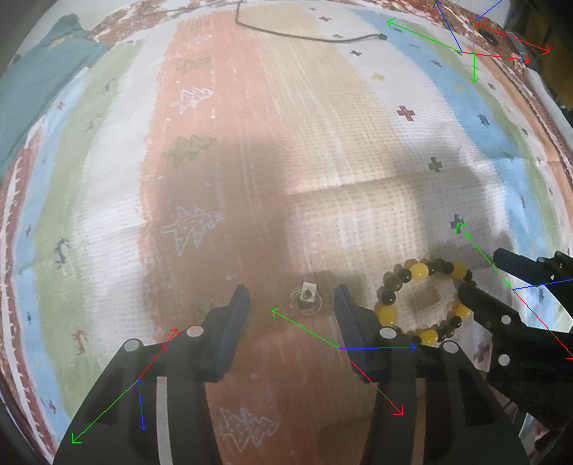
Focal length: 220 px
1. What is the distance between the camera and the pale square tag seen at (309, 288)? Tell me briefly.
Close to 4.9 in.
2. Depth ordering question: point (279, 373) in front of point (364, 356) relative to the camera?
No.
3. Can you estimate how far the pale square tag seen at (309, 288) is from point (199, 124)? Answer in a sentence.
It comes to 5.8 in.
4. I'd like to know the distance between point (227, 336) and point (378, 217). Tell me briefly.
approx 4.4 in
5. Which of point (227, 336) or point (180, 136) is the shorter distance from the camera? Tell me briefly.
Point (227, 336), it seems.
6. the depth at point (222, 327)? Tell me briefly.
3.2 in from the camera.
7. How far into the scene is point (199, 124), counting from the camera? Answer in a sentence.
I'd estimate 6.1 in.
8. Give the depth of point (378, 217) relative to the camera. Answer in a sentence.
I'd say 5.3 in.
